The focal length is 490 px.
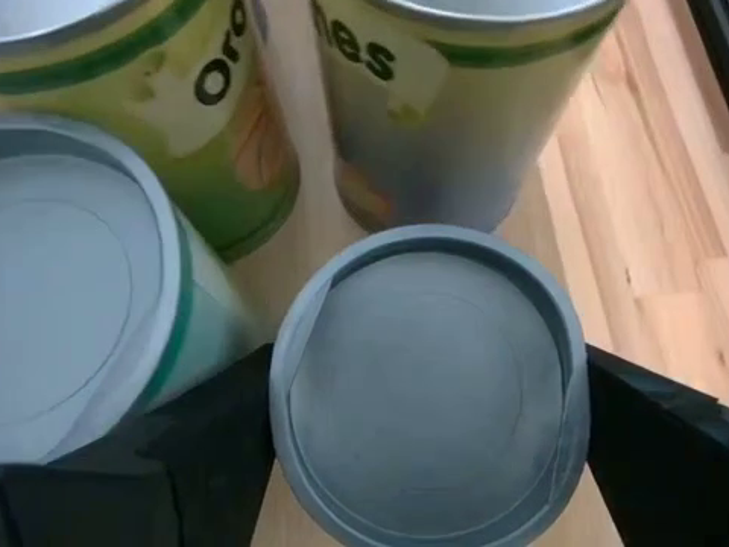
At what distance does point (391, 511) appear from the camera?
8.8cm

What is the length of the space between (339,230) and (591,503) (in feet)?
0.729

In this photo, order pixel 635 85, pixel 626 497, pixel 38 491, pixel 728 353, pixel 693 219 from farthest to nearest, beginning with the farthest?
1. pixel 635 85
2. pixel 693 219
3. pixel 728 353
4. pixel 626 497
5. pixel 38 491

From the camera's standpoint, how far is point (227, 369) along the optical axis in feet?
0.292

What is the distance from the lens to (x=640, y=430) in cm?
7.7

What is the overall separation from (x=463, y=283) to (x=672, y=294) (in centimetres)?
27.8

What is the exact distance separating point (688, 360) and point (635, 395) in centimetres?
27.1

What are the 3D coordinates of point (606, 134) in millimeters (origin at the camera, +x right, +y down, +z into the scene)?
(176, -101, 350)

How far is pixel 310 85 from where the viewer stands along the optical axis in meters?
0.370

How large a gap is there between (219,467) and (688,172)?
14.92 inches

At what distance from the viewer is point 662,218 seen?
0.327m

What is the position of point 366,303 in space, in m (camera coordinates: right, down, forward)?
(0.001, 0.006, 0.098)

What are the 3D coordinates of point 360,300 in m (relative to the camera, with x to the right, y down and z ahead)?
(-0.001, 0.005, 0.098)

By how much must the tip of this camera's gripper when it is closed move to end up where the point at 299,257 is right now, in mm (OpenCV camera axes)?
(-57, -30, 216)

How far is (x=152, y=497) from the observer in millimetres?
55

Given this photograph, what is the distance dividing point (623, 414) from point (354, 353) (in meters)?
0.049

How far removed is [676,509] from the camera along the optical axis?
69mm

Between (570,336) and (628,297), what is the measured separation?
25.3cm

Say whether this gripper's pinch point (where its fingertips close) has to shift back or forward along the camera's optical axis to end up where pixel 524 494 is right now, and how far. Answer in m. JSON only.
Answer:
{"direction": "back", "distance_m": 0.021}

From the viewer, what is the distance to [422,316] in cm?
9.7

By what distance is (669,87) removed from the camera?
1.184 feet

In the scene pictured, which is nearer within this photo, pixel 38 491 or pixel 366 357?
pixel 38 491

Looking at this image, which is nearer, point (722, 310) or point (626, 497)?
point (626, 497)

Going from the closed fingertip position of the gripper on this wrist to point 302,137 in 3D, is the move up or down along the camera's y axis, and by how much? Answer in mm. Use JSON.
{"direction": "up", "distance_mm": 116}

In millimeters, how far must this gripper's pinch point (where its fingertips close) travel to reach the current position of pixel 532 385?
23

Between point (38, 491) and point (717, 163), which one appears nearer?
point (38, 491)

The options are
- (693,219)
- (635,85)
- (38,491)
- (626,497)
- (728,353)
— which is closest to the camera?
(38,491)
